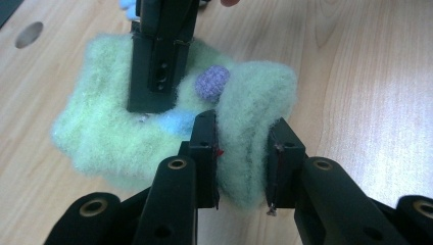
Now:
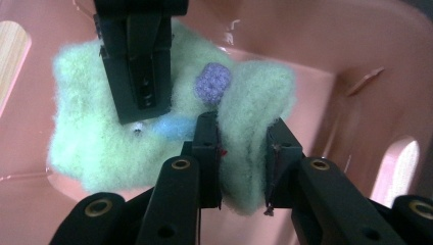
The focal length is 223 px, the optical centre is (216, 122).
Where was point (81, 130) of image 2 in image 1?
moved
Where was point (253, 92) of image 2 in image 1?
moved
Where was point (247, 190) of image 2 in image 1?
moved
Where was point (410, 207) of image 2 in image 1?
on the gripper
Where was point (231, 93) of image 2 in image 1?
moved
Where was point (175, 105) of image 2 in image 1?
moved
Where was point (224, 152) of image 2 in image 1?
moved
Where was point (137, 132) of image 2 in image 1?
moved
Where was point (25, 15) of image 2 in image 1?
out of view
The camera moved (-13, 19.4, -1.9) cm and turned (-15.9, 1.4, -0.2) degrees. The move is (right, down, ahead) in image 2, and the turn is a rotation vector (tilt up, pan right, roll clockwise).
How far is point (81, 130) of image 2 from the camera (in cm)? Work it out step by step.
Match in image 1: it moved, so can't triangulate
Depth by eye ≈ 8.6 cm
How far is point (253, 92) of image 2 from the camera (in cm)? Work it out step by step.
Match in image 1: it moved, so can't triangulate
Depth by eye ≈ 8.7 cm
